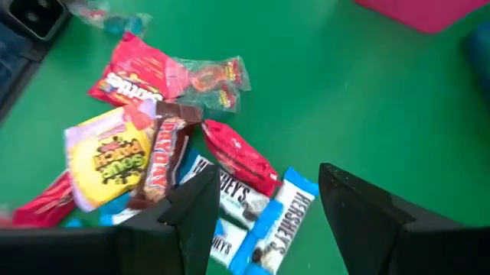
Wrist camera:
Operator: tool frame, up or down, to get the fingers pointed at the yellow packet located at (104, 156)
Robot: To aim directly at the yellow packet located at (104, 156), the end effector must shift, in its own frame, down.
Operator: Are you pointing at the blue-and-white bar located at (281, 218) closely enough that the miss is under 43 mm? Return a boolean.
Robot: False
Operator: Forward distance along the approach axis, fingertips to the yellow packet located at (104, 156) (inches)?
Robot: Along the tool axis, the yellow packet located at (104, 156) sits beyond the tool tip by 3.6 in.
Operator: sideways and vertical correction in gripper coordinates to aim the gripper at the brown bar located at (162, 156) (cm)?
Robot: Aligning the claw with the brown bar located at (162, 156) in gripper coordinates takes 7.5 cm left and 2.8 cm down.
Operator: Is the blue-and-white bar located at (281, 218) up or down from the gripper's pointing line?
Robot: To aim directly at the blue-and-white bar located at (281, 218), the end effector must shift, in its own frame, down.
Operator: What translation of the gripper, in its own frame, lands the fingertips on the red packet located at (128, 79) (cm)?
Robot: The fingertips will meet the red packet located at (128, 79) after a gripper-frame move of 12.0 cm left, 2.5 cm up and 14.2 cm forward.
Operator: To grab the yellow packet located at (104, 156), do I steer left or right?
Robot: The yellow packet located at (104, 156) is positioned to the gripper's left.
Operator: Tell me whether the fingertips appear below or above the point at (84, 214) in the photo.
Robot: The fingertips appear above the point at (84, 214) in the photo.
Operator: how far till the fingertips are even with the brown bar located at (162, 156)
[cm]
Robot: Along where the gripper points, the separation between its tips and the brown bar located at (162, 156) is 8.3 cm.
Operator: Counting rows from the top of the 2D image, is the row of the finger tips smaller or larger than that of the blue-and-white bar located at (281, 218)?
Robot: The row number is smaller for the finger tips.
